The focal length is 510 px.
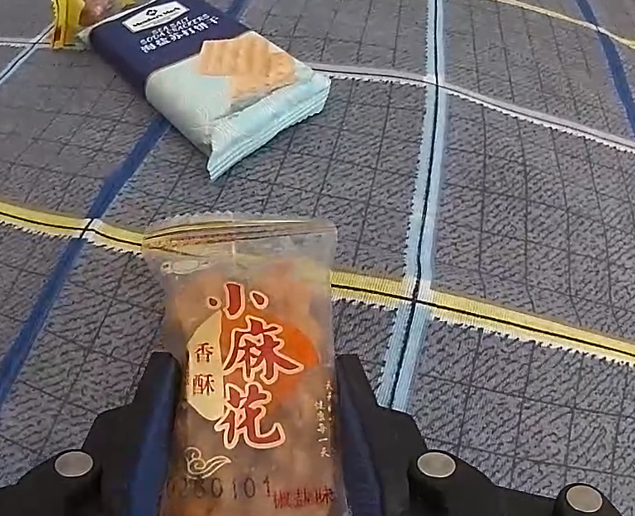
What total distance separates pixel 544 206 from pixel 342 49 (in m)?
0.115

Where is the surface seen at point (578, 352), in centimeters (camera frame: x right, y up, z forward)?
(8.0, -2.9, 13.8)

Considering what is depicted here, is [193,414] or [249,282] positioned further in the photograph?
[249,282]

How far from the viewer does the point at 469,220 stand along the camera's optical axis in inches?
6.49

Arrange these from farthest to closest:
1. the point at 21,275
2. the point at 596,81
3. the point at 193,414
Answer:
the point at 596,81 > the point at 21,275 > the point at 193,414

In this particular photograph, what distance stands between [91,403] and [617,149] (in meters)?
0.222

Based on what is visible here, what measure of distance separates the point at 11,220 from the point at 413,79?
0.171m

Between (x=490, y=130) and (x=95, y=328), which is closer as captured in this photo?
(x=95, y=328)

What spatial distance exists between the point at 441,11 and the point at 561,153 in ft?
0.372

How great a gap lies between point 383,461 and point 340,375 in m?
0.029

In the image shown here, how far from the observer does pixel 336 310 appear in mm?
144

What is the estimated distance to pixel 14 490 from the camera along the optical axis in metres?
0.063

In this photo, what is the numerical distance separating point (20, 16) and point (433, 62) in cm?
24.3

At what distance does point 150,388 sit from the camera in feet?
0.316

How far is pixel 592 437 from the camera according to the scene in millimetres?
123

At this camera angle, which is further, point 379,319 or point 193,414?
point 379,319

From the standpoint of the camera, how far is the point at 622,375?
13.4cm

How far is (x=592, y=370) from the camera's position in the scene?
0.135 m

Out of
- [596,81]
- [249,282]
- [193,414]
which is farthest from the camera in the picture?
[596,81]

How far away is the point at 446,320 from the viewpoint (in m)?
0.144

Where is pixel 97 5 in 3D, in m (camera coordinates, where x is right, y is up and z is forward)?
(-0.103, 0.122, 0.207)

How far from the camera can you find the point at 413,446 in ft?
0.285

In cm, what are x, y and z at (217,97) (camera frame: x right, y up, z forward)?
(-3.5, 5.8, 17.3)
